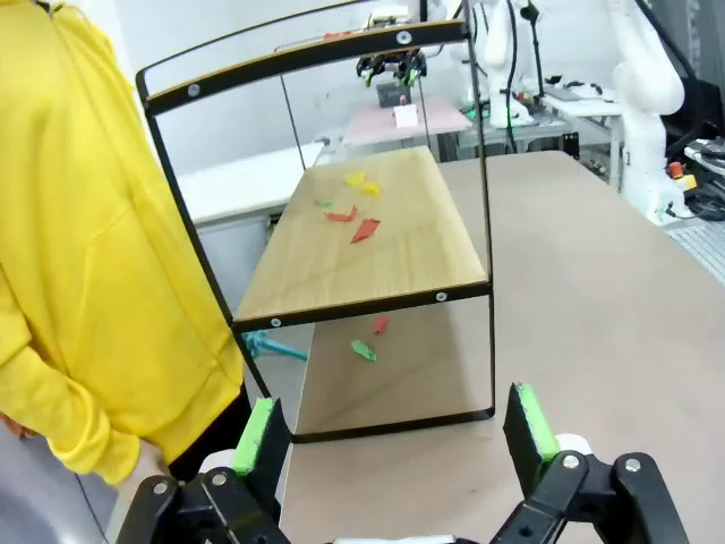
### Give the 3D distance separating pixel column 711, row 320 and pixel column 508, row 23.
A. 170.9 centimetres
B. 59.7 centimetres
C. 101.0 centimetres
A

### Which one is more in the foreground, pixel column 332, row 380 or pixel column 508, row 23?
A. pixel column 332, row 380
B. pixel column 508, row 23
A

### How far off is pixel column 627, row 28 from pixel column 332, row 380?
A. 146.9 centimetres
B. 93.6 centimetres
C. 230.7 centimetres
B

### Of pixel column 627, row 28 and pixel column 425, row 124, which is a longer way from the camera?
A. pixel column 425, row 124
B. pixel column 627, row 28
A

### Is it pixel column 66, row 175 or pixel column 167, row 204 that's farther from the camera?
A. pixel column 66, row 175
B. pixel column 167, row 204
B

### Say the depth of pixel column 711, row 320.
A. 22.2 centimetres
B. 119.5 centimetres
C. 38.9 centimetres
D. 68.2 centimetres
C

